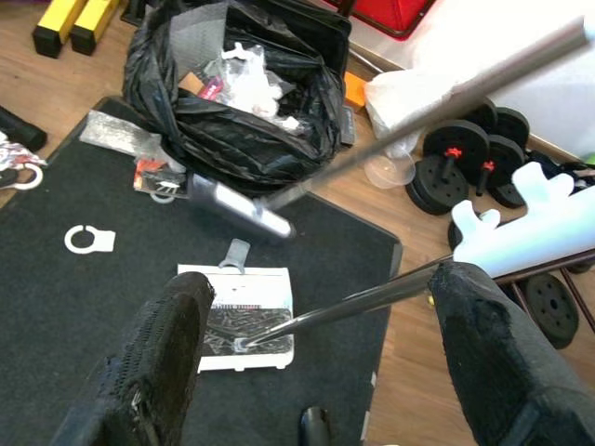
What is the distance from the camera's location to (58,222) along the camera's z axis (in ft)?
2.631

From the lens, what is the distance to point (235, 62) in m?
0.929

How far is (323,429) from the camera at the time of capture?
78.4 centimetres

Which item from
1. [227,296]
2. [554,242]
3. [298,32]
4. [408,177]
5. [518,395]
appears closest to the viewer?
[518,395]

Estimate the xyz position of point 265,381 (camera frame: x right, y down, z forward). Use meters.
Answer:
(-0.083, 0.354, 0.813)

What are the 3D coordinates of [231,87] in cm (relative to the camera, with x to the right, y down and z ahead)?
(-17.6, -32.0, 90.9)

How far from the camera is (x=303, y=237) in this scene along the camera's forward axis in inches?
39.47

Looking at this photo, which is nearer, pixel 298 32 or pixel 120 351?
pixel 120 351

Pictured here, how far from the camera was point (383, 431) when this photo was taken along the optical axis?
86.9cm

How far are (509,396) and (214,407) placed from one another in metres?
0.805

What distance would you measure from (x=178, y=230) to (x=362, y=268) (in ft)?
1.608

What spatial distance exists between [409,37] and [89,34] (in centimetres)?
96.0

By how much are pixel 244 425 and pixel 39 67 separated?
0.995 m

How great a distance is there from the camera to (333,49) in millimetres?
1001

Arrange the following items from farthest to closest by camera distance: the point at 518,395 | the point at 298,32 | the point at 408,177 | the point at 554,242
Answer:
the point at 408,177 > the point at 298,32 > the point at 554,242 > the point at 518,395

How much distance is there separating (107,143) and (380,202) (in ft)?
2.539

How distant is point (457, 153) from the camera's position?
4.071 feet

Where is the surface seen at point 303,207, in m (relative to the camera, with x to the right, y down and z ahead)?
(0.000, -0.033, 1.043)

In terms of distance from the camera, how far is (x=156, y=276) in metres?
0.826

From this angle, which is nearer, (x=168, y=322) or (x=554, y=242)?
(x=168, y=322)

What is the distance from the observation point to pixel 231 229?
93.9cm

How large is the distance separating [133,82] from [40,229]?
0.367 metres

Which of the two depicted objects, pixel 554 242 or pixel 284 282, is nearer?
pixel 554 242
